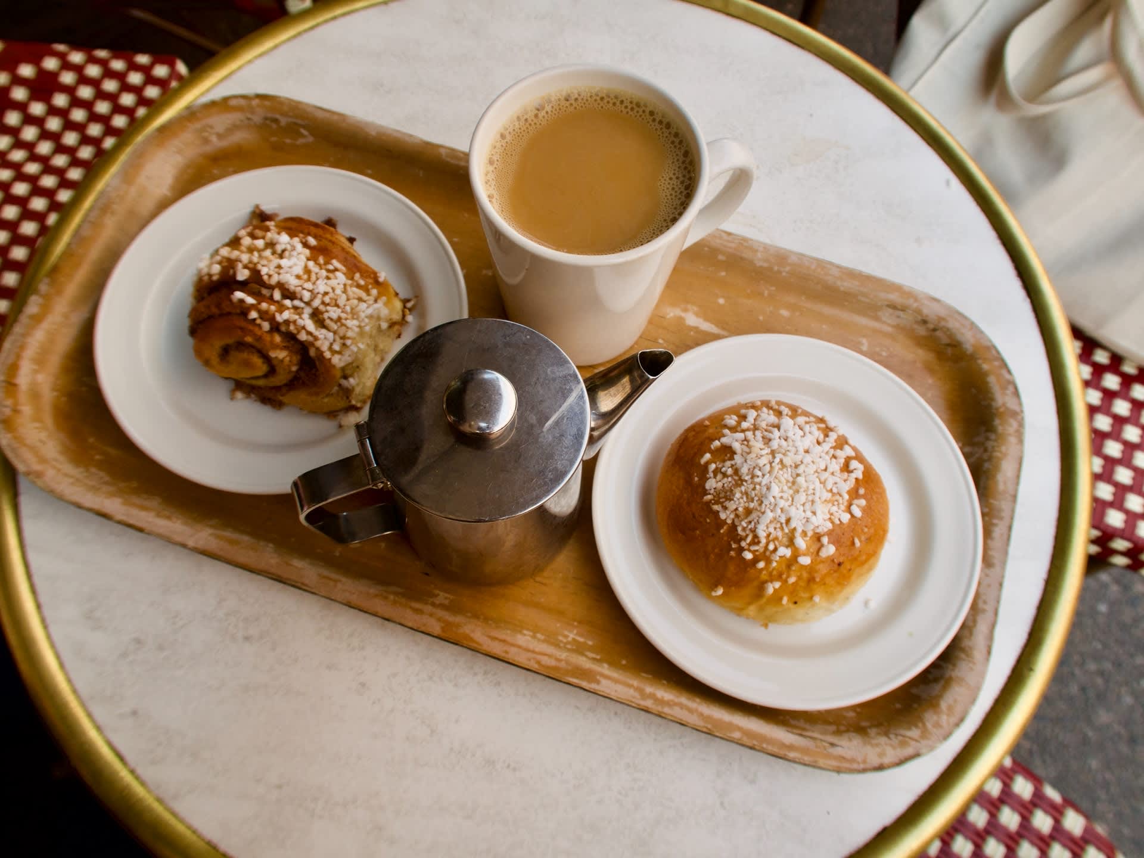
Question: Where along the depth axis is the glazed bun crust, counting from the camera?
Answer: ~15.3 inches

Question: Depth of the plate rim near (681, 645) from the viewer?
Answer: ~15.4 inches

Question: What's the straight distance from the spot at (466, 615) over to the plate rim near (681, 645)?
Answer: ~3.6 inches

